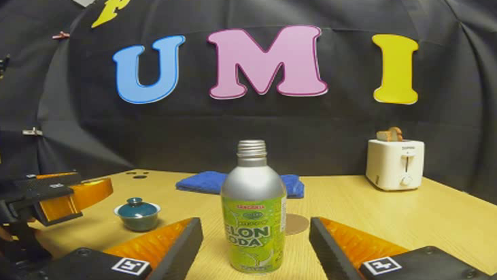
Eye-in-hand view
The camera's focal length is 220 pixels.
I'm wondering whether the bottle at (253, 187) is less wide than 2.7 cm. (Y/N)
N
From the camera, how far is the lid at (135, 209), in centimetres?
About 30.1 cm
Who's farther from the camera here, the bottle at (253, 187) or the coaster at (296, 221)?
The coaster
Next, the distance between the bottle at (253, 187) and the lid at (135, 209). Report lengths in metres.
About 0.243 m
